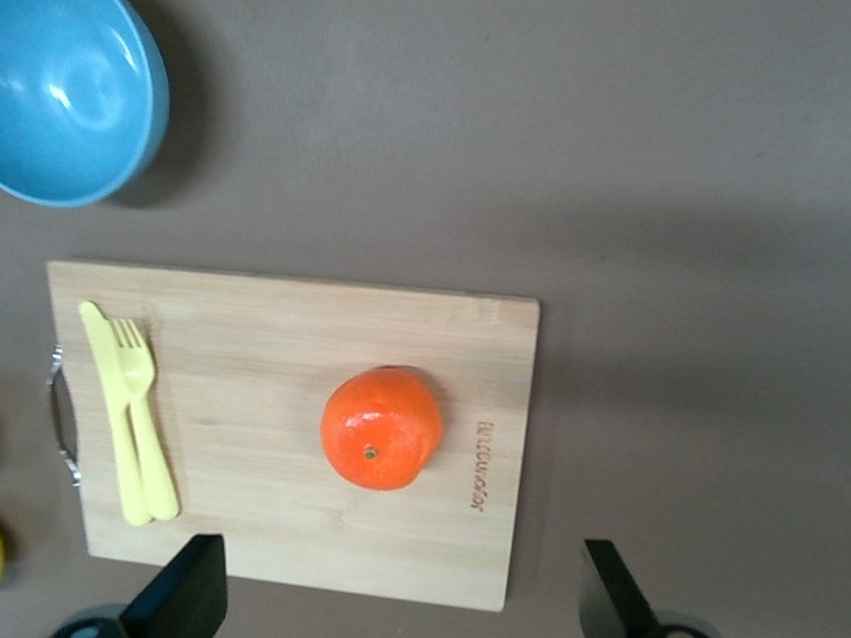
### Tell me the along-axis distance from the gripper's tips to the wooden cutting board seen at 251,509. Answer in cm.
27.8cm

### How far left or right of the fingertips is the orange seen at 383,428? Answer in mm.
left 24mm

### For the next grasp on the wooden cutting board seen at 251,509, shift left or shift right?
left

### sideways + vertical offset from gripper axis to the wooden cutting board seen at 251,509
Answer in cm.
left 13.3cm, then down 8.6cm

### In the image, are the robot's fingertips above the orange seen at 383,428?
no

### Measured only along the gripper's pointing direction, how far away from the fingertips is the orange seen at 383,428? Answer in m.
0.191m

